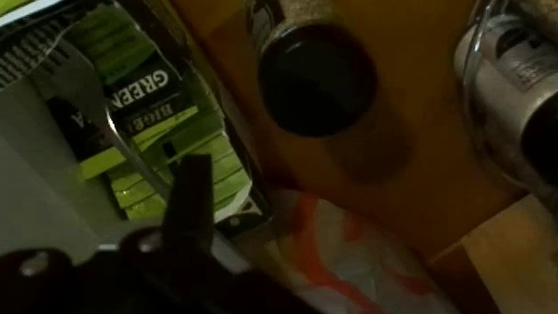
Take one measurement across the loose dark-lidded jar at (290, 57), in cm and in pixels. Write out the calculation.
Real size ≈ 3.8 cm
Opposite edges: (257, 79), (343, 24)
Apparent size = √((343 − 257)² + (79 − 24)²) = 102 px
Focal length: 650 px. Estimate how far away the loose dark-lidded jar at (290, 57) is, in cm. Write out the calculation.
Depth = focal length × real size / apparent size = 650 × 3.8 / 102 = 24.2 cm
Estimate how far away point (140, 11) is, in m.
0.241
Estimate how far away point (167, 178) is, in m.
0.286
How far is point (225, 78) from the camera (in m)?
0.337
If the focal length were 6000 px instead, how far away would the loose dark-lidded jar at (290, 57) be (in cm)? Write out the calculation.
Depth = focal length × real size / apparent size = 6000 × 3.8 / 102 = 223.5 cm
